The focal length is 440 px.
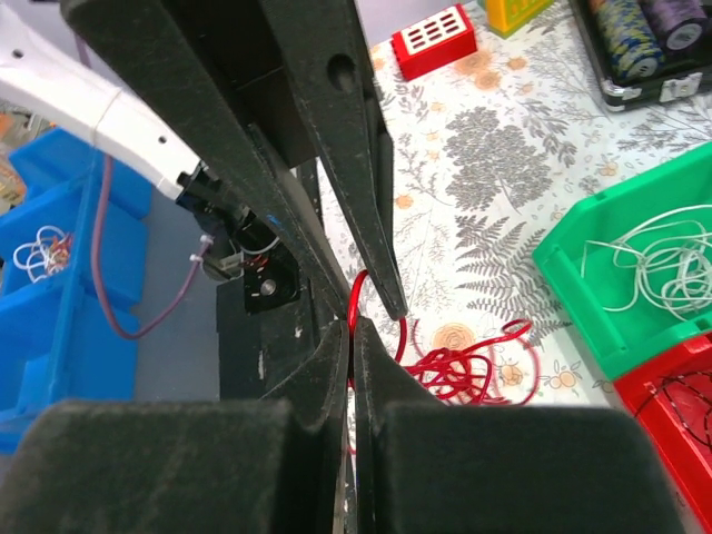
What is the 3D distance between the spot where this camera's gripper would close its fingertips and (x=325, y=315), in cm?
33.5

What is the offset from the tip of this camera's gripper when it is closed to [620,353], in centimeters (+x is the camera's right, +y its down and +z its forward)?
(18.8, 3.9, 15.8)

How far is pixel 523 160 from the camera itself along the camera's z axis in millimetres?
458

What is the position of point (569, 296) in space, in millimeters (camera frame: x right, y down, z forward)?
(169, 20, 346)

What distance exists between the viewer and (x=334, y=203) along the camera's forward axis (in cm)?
53.3

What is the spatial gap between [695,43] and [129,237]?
2.278ft

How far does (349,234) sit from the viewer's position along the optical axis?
50.4 cm

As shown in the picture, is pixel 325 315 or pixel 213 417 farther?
pixel 325 315

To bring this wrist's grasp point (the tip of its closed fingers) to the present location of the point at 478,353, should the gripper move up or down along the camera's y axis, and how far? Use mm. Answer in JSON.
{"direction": "down", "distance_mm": 53}

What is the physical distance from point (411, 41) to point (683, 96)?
311 mm

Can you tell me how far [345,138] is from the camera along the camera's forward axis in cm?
12.5

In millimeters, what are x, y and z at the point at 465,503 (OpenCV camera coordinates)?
(7, 16, 30)

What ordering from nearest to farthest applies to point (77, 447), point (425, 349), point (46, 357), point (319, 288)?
point (77, 447), point (319, 288), point (425, 349), point (46, 357)

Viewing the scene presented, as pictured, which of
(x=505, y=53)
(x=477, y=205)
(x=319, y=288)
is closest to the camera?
(x=319, y=288)

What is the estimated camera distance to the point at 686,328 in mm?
270

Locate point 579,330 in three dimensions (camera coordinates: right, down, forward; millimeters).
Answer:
(174, 46, 339)

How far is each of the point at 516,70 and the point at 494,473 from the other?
1.884 feet

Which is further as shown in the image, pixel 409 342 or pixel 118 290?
pixel 118 290

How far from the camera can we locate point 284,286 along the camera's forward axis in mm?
502

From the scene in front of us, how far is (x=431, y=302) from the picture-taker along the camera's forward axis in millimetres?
429

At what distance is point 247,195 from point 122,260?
0.53 m

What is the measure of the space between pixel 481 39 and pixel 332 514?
61.9 centimetres

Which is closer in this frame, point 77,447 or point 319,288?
point 77,447

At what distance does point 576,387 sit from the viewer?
0.35 metres

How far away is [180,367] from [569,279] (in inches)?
16.78

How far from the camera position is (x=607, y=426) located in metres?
0.03

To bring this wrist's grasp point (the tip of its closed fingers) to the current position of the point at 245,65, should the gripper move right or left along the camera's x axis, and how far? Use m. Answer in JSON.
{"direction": "left", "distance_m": 0.032}
